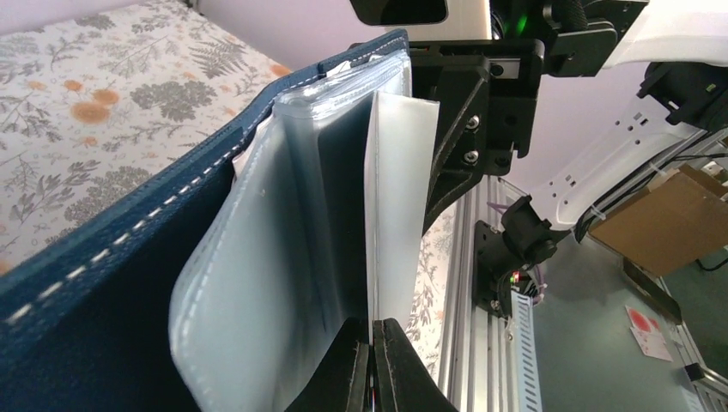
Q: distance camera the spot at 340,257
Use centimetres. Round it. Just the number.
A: 10
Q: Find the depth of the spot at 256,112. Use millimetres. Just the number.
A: 75
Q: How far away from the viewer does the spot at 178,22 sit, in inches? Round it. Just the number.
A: 27
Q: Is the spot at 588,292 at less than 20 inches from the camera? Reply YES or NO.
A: NO
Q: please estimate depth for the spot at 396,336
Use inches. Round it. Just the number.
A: 3
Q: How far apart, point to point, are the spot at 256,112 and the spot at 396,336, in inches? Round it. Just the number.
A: 2
